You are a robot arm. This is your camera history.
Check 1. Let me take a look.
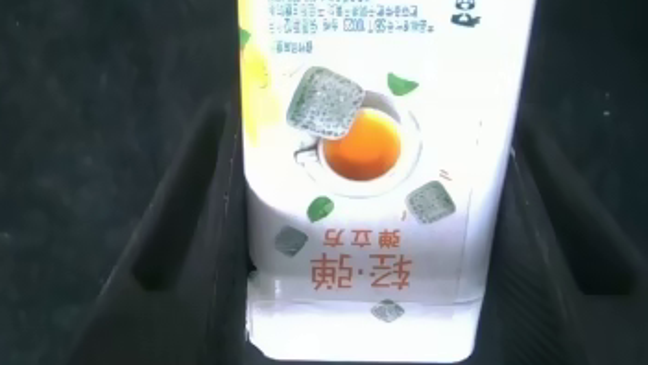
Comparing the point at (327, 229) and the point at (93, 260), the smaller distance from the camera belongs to the point at (327, 229).
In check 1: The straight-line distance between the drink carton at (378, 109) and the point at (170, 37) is 4.4 cm.
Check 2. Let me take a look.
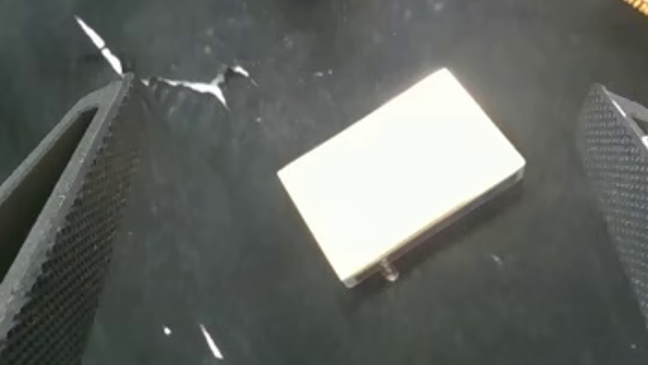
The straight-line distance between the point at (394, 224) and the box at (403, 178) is 2.2 cm.
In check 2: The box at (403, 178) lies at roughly 27.5 cm from the camera.
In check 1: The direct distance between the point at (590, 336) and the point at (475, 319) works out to 3.8 cm.
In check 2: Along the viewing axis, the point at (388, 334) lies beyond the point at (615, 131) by 15.0 cm.
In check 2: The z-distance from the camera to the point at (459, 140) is 27.5 cm.
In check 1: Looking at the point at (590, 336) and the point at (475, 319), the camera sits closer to the point at (590, 336).
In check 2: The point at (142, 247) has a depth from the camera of 31.0 cm.
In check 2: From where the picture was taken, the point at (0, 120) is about 36.0 cm away.
